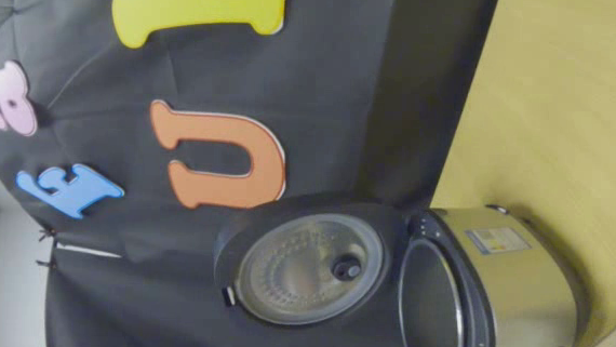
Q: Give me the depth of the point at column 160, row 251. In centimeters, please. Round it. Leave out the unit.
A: 102
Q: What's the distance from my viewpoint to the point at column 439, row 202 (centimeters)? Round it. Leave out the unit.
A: 69
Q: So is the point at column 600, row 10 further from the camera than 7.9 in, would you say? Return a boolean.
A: True
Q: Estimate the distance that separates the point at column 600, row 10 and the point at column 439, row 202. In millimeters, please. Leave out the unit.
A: 522
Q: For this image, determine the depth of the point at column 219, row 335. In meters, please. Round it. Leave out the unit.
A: 0.99
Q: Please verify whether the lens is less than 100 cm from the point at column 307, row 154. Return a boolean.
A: True
